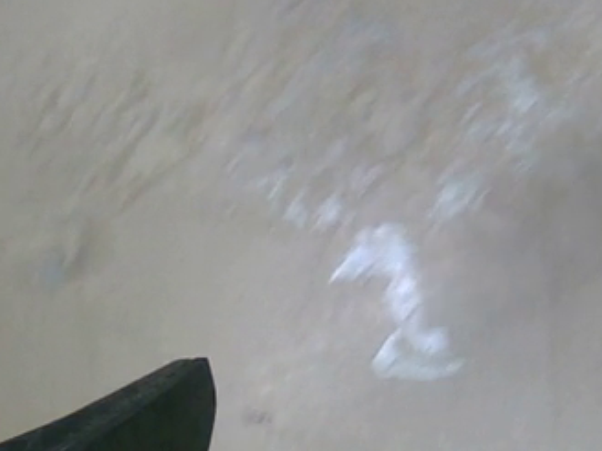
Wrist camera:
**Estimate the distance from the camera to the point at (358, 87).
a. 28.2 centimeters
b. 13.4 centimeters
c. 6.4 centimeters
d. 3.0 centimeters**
a

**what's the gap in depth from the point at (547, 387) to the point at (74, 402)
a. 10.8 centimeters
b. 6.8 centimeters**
a

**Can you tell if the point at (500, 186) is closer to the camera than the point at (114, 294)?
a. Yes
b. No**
a

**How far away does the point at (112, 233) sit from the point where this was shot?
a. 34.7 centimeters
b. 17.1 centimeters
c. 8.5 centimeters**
a

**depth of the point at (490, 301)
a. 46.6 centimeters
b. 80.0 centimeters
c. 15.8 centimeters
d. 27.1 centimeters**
d

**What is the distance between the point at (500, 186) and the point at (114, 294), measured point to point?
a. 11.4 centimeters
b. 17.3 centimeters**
b

